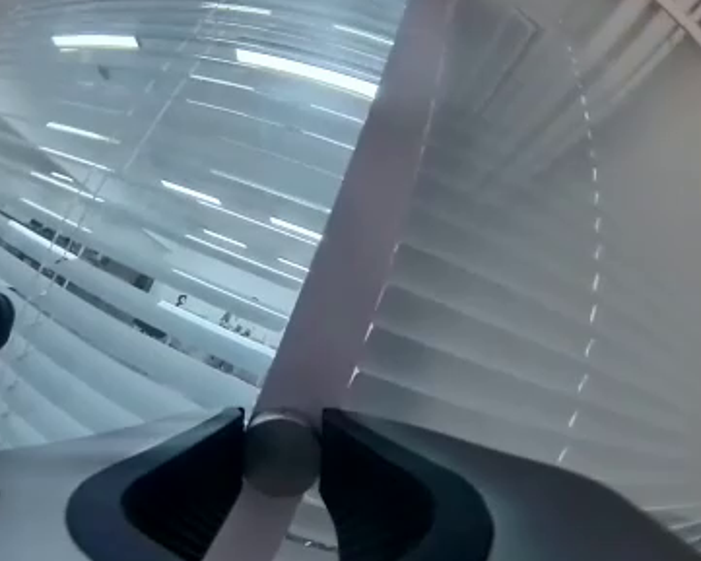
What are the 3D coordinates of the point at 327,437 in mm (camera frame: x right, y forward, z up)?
(-7, 99, -56)

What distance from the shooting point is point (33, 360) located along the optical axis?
10.8cm

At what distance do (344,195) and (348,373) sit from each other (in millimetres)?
76

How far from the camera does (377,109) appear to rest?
13.9cm

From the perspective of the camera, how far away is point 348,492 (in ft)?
0.281

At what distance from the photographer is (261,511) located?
97 millimetres

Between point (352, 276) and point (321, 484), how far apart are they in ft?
0.271

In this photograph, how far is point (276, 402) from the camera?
0.111m

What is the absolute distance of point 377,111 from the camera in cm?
13.9

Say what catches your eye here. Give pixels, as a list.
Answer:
- slim pale plastic tilt wand [239, 546]

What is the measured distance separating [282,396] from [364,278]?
0.058 metres

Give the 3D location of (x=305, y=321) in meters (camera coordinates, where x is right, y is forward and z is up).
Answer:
(-0.017, 0.116, -0.016)

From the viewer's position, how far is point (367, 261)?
4.94 inches

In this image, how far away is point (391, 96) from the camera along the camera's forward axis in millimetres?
142

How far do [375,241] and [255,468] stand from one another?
0.103 m
